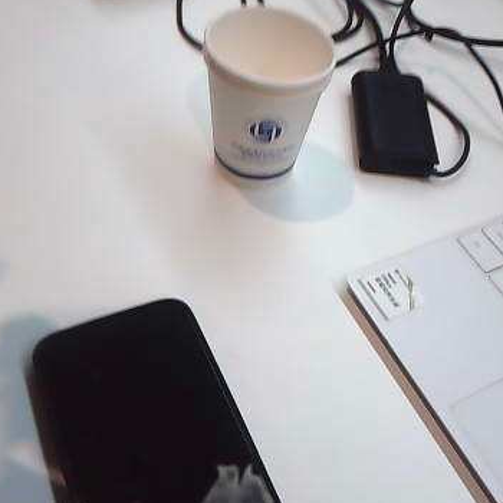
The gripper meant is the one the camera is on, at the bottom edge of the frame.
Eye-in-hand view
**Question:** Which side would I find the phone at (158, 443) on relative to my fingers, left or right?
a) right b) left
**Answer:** b

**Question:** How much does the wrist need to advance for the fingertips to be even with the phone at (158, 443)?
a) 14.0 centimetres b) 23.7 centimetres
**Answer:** a

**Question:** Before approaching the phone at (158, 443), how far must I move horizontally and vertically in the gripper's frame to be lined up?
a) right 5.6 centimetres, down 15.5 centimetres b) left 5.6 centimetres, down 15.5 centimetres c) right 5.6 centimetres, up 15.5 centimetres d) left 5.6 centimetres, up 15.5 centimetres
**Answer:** b

